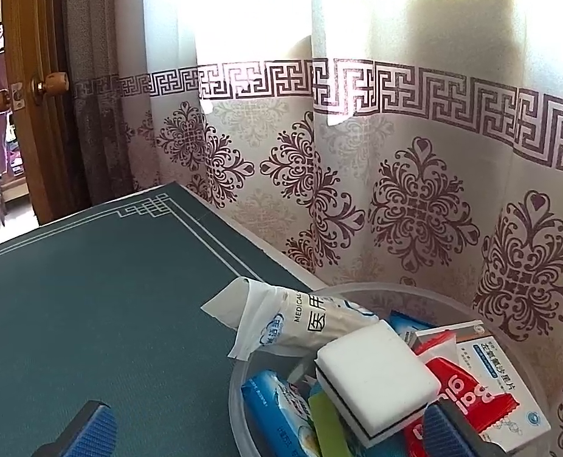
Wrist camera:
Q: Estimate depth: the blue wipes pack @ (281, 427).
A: 17.9 cm
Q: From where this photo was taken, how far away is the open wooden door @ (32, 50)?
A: 61.5 cm
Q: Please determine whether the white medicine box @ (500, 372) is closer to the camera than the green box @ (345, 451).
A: no
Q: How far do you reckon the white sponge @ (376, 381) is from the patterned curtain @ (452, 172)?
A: 23.8 cm
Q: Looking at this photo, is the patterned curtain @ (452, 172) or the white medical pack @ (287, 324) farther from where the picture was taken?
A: the patterned curtain
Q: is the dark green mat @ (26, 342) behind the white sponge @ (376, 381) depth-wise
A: yes
